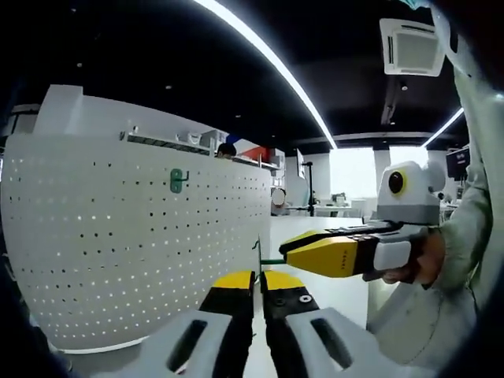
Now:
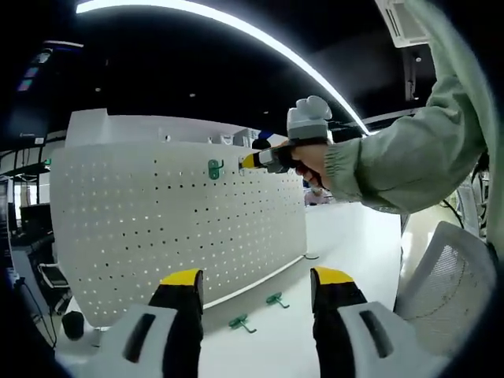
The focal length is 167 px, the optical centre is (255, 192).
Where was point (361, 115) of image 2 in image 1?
[332, 131]
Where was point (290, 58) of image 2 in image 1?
[274, 66]
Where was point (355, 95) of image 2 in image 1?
[330, 112]
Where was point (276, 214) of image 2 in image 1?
[239, 231]
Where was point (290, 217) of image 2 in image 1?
[254, 234]
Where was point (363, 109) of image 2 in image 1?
[336, 126]
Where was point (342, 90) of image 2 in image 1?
[319, 106]
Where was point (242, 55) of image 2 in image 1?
[227, 55]
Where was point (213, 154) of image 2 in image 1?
[178, 161]
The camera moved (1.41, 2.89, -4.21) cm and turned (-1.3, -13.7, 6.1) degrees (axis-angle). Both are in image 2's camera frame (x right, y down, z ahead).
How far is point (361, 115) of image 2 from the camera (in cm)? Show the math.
Match in image 1: (332, 131)
Lens distortion: too large to triangulate
Depth ≈ 361.2 cm
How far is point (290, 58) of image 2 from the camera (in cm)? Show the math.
Match in image 1: (274, 66)
Lens distortion: too large to triangulate
Depth ≈ 151.8 cm
